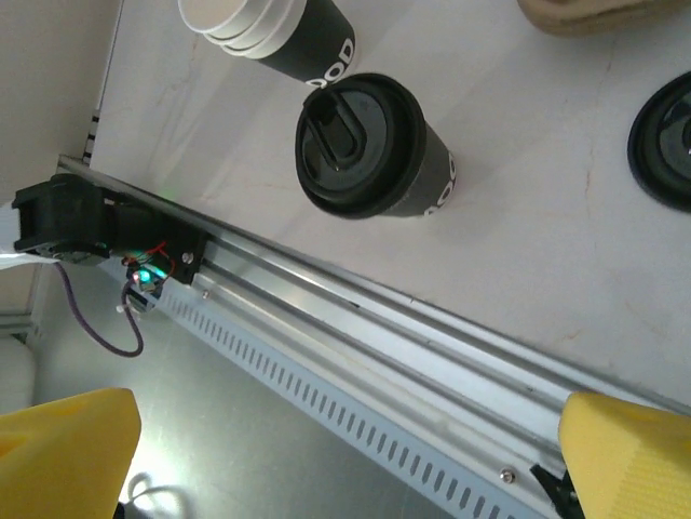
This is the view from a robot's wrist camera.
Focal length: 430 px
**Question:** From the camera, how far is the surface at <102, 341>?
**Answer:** About 489 mm from the camera.

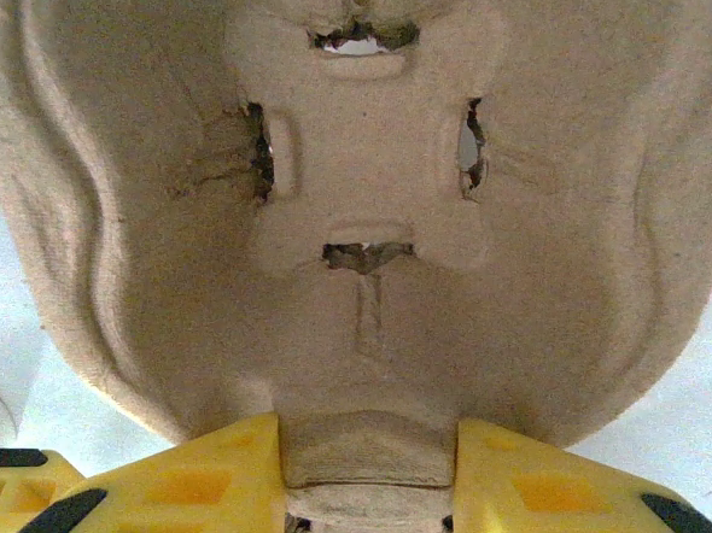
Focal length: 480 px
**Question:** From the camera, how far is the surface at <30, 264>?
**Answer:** About 73 mm from the camera.

